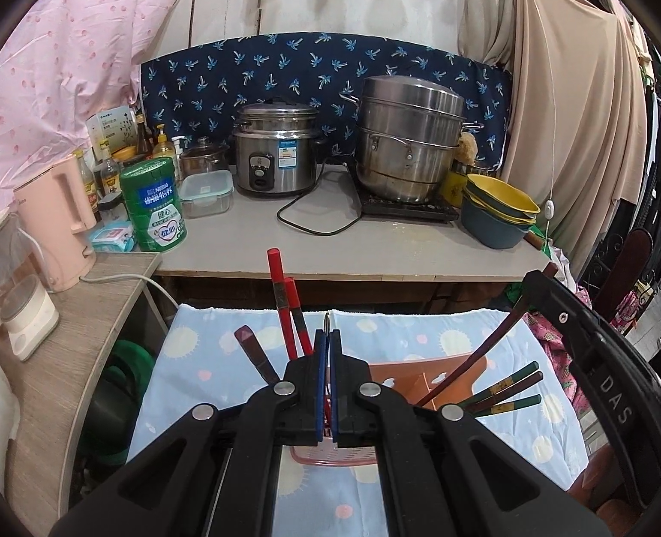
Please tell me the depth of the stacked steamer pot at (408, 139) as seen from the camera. approx. 53.4 cm
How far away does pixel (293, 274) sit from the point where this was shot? approx. 48.0 cm
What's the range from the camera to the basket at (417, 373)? approx. 22.4 cm
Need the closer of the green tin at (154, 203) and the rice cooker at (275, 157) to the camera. the green tin
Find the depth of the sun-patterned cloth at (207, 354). approx. 33.8 cm
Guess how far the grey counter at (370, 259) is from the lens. approx. 53.1 cm
